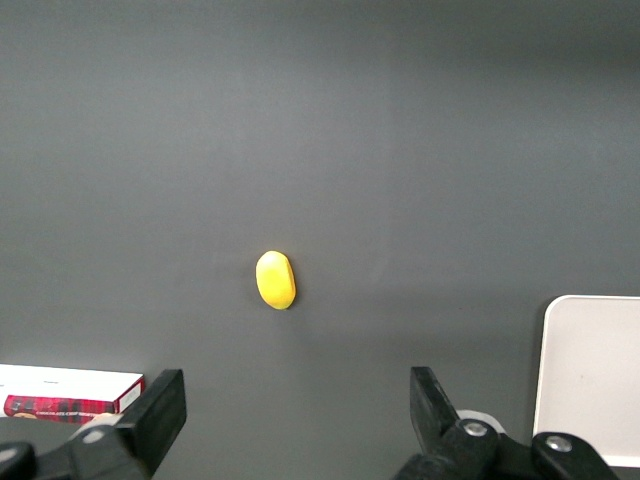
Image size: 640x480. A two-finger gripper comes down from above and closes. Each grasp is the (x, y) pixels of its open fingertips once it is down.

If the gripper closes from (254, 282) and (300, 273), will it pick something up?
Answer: Yes

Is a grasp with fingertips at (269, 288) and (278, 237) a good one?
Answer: No

